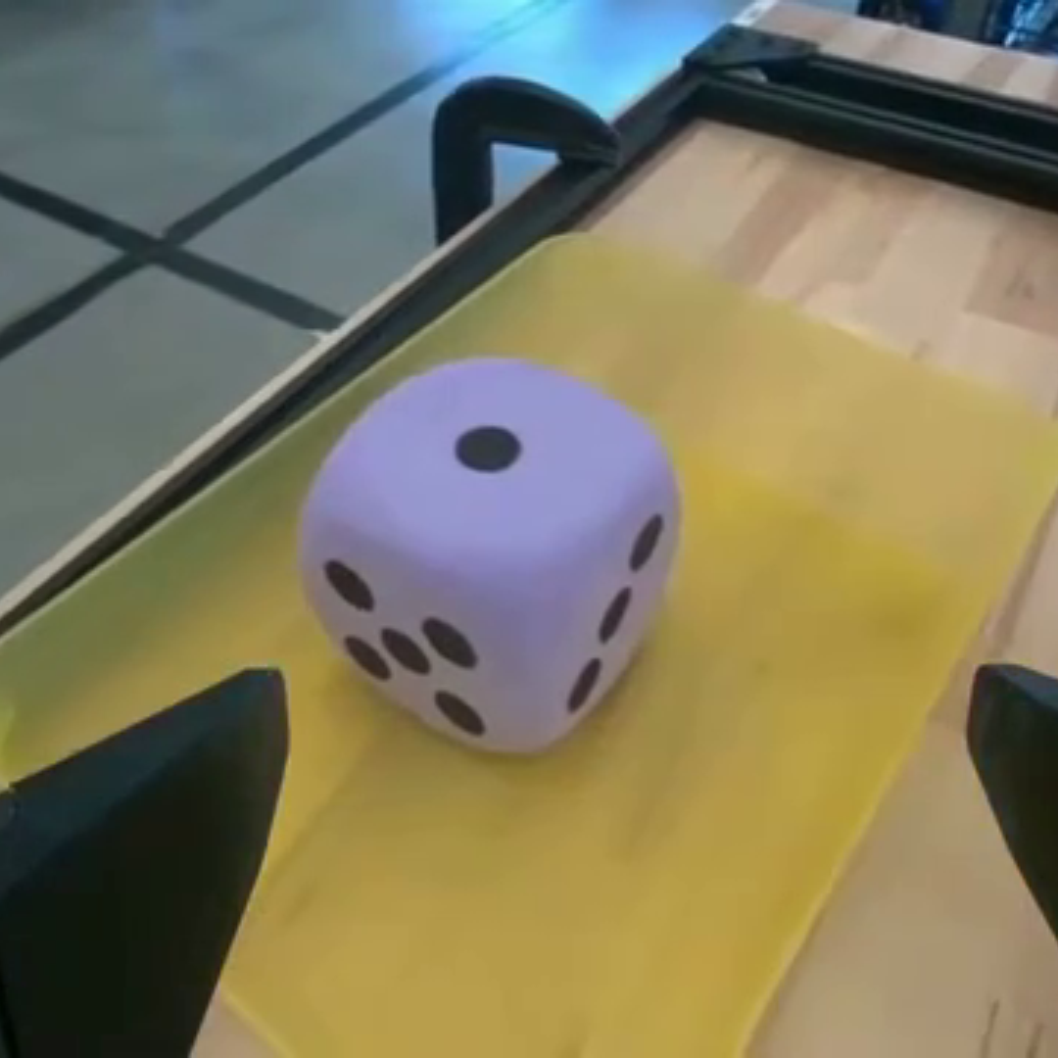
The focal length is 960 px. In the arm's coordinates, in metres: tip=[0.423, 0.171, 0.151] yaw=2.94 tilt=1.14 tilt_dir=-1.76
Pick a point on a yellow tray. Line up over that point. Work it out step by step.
Yellow tray: pixel (545, 906)
Where the gripper would land: below the image
Error right in the image ≈ -0.016 m
Error up in the image ≈ 0.044 m
Image right, in the arm's axes = (cos(yaw), sin(yaw)) = (cos(2.94), sin(2.94)) = (-0.980, 0.200)
Image up, in the arm's axes = (-sin(yaw), cos(yaw)) = (-0.200, -0.980)
Move = error right × image right + error up × image up = -0.016 × (-0.980, 0.200) + 0.044 × (-0.200, -0.980) = (0.007, -0.046) m
New position = tip + move = (0.423, 0.171) + (0.007, -0.046) = (0.430, 0.125) m
Length of the move = √(0.007² + (-0.046)²) = 0.047 m
Lined up already (within 0.02 m)? 0.047 ≥ 0.02, so no
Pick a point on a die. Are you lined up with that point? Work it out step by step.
Die: pixel (486, 545)
Where the gripper would land: below the image
Error right in the image ≈ -0.028 m
Error up in the image ≈ 0.094 m
Image right, in the arm's axes = (cos(yaw), sin(yaw)) = (cos(2.94), sin(2.94)) = (-0.980, 0.200)
Image up, in the arm's axes = (-sin(yaw), cos(yaw)) = (-0.200, -0.980)
Move = error right × image right + error up × image up = -0.028 × (-0.980, 0.200) + 0.094 × (-0.200, -0.980) = (0.009, -0.098) m
New position = tip + move = (0.423, 0.171) + (0.009, -0.098) = (0.432, 0.073) m
Length of the move = √(0.009² + (-0.098)²) = 0.098 m
Lined up (within 0.02 m)? 0.098 ≥ 0.02, so no
